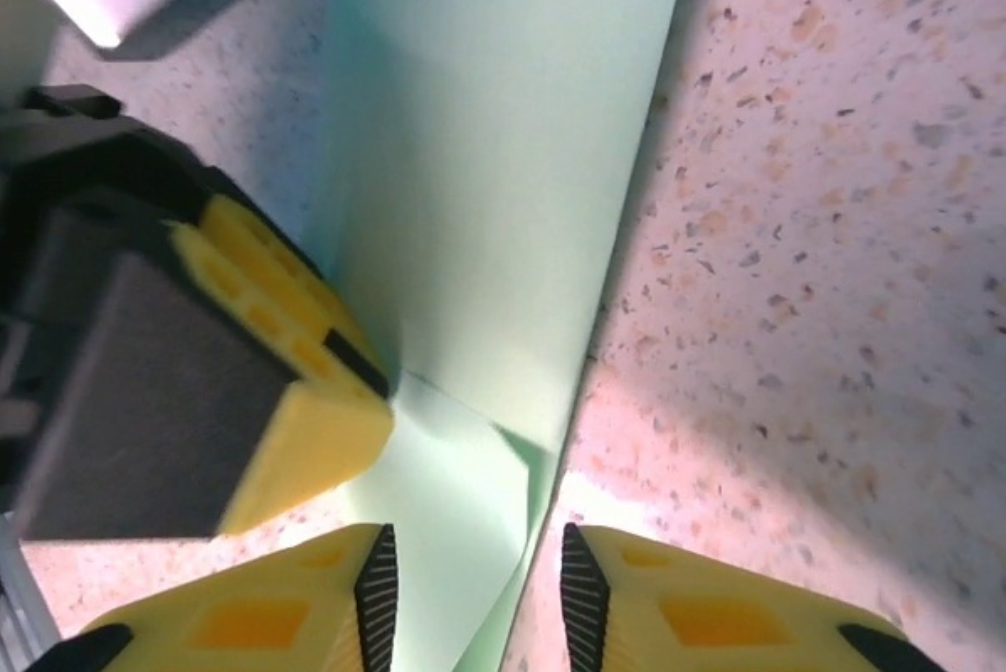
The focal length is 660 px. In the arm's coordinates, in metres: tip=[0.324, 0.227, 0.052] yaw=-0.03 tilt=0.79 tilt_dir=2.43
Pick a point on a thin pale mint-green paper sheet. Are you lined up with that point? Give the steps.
Thin pale mint-green paper sheet: at (495, 42)
Where the gripper would land, going straight down: (616, 491)
Gap right in the picture ~ -0.026 m
Gap up in the picture ~ 0.093 m
Picture right, in the arm's axes = (cos(yaw), sin(yaw)) = (cos(-0.03), sin(-0.03)) = (1.000, -0.030)
Picture up, in the arm's axes = (-sin(yaw), cos(yaw)) = (0.030, 1.000)
Move = gap right * picture right + gap up * picture up = -0.026 * (1.000, -0.030) + 0.093 * (0.030, 1.000) = (-0.023, 0.094) m
Target = tip + move = (0.324, 0.227) + (-0.023, 0.094) = (0.301, 0.321) m
Distance to move = sqrt((-0.023)**2 + 0.094**2) = 0.097 m
Lined up (within 0.02 m)? 0.097 >= 0.02, so no
